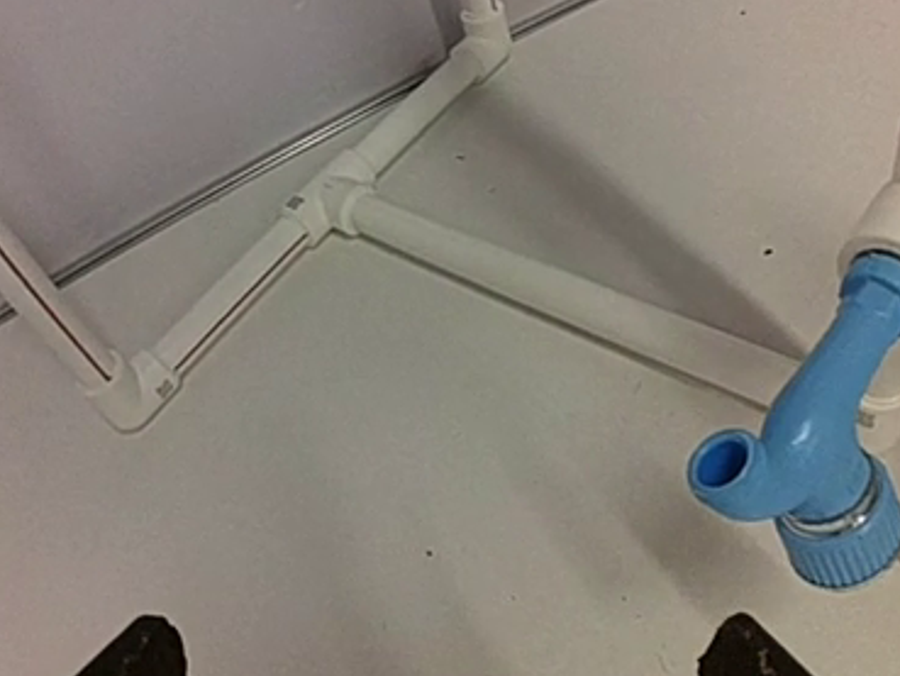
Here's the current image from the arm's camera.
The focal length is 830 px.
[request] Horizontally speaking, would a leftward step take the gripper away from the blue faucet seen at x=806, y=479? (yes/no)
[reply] Yes.
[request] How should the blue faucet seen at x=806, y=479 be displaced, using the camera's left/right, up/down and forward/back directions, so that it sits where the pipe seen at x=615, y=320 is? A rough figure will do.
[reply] Left: 1 centimetre / up: 2 centimetres / forward: 23 centimetres.
